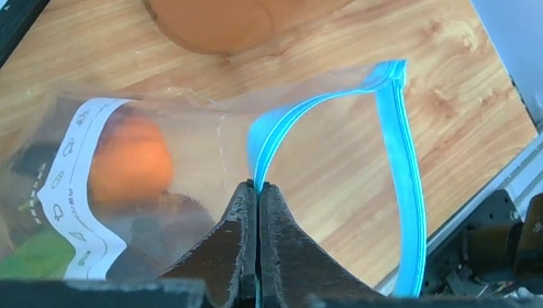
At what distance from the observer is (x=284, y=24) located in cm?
37.1

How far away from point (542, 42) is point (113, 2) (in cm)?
60.5

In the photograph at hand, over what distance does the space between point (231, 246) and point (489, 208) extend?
55.4cm

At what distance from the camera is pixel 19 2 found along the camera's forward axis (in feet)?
1.06

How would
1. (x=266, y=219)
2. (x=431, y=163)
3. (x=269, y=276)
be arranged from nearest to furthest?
1. (x=269, y=276)
2. (x=266, y=219)
3. (x=431, y=163)

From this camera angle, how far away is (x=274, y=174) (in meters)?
0.44

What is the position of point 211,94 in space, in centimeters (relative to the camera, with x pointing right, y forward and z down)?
(-5.4, 42.5, -5.4)

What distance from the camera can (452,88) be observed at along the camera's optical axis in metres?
0.60

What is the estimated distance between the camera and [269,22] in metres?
0.36

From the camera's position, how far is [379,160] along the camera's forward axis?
51.2 cm

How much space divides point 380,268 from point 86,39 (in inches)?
13.74

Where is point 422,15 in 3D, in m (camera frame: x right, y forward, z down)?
(0.193, 0.604, -0.177)

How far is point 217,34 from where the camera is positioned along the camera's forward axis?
378 millimetres

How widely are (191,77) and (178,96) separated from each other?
23 mm

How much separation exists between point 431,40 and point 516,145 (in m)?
0.19

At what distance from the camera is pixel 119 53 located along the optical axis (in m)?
0.39

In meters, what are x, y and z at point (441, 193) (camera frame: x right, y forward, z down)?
(0.195, 0.552, 0.045)

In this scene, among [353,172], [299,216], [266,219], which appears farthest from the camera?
[353,172]

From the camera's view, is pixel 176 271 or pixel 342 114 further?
pixel 342 114

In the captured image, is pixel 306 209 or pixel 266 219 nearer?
pixel 266 219

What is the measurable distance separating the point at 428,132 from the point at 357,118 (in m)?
0.11

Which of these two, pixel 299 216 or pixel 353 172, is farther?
pixel 353 172

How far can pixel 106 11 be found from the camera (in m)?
0.39
